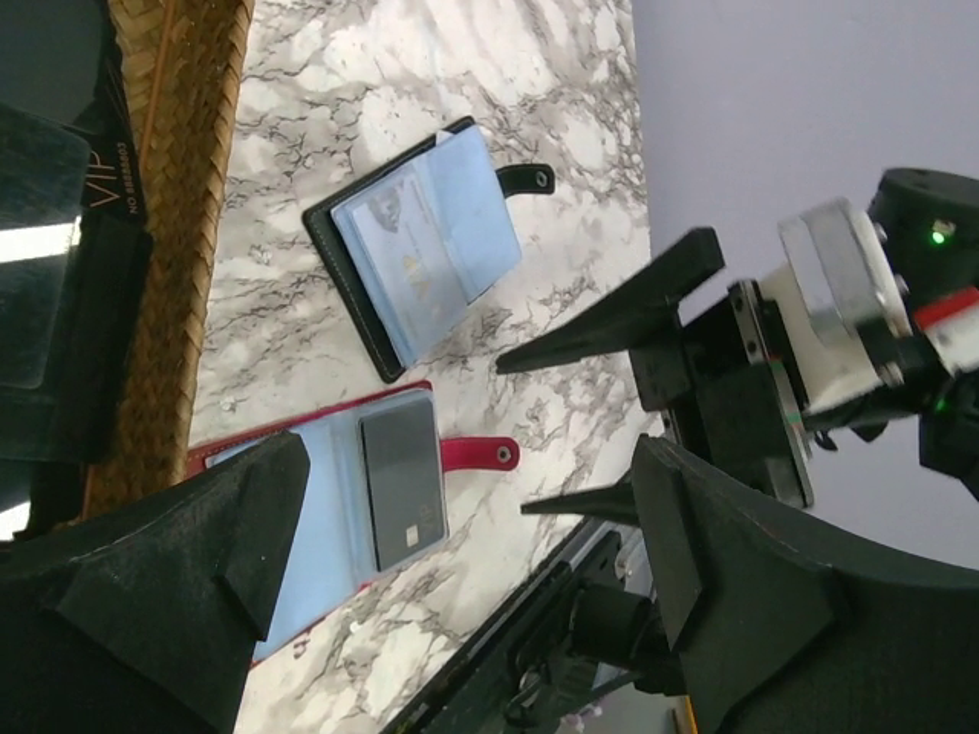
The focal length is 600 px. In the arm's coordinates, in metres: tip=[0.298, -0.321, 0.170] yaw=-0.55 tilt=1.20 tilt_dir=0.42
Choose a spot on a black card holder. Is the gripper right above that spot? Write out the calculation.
Black card holder: pixel (525, 176)
Spot straight below the gripper: (154, 423)
Gap right in the image ≈ 0.235 m
Gap up in the image ≈ 0.157 m
Image right, in the arm's axes = (cos(yaw), sin(yaw)) = (cos(-0.55), sin(-0.55)) = (0.853, -0.523)
Image up, in the arm's axes = (-sin(yaw), cos(yaw)) = (0.523, 0.853)
Move = gap right * image right + gap up * image up = 0.235 * (0.853, -0.523) + 0.157 * (0.523, 0.853) = (0.283, 0.011) m
Target = tip + move = (0.298, -0.321) + (0.283, 0.011) = (0.581, -0.310) m
Distance to move = sqrt(0.283^2 + 0.011^2) = 0.283 m
Lined up (within 0.02 m)? 0.283 >= 0.02, so no
